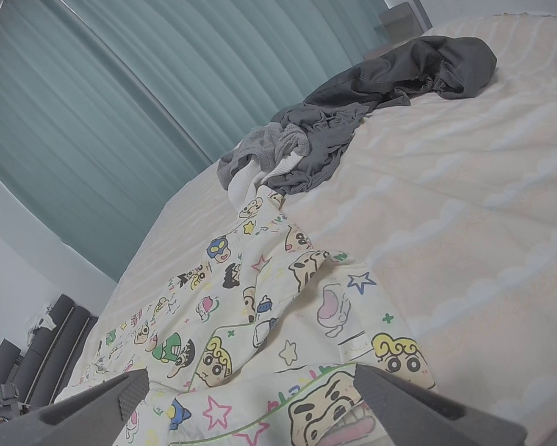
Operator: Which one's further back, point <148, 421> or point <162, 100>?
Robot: point <162, 100>
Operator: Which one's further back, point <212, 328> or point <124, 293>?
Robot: point <124, 293>
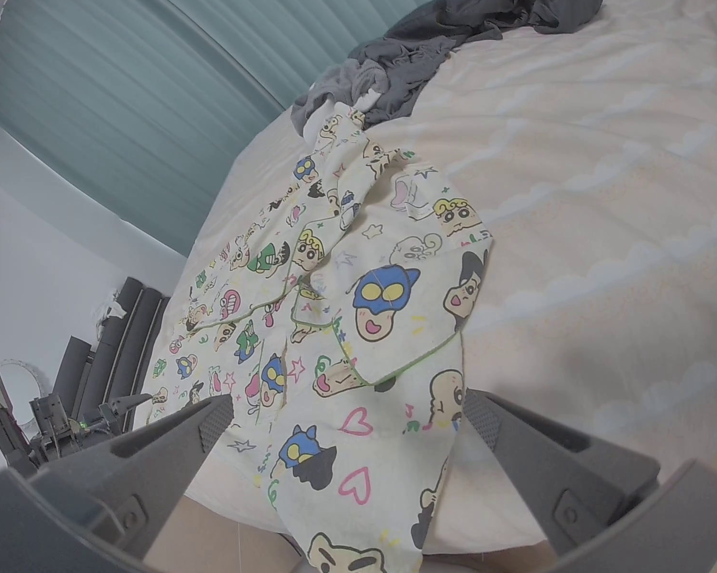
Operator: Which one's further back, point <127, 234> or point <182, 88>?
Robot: point <127, 234>
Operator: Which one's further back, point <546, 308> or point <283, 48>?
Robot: point <283, 48>
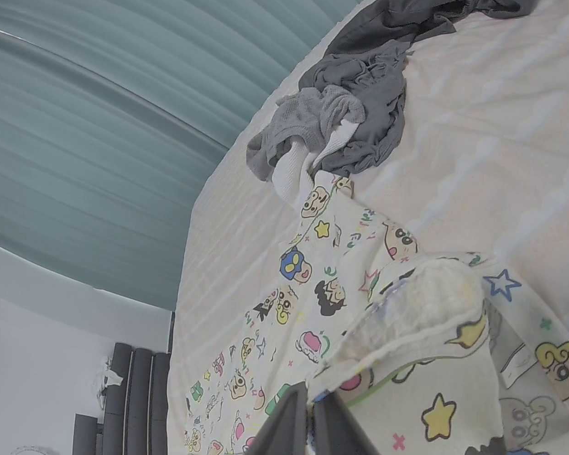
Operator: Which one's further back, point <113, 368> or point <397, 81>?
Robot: point <113, 368>
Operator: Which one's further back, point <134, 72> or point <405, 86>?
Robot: point <134, 72>
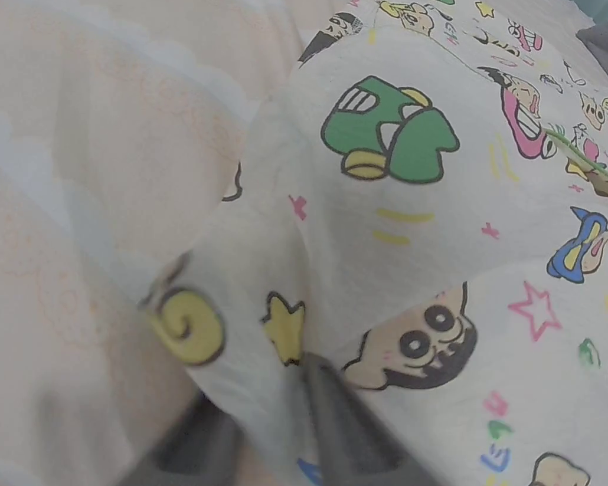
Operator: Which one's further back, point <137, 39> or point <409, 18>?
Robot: point <409, 18>
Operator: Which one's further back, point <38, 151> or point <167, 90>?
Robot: point <167, 90>
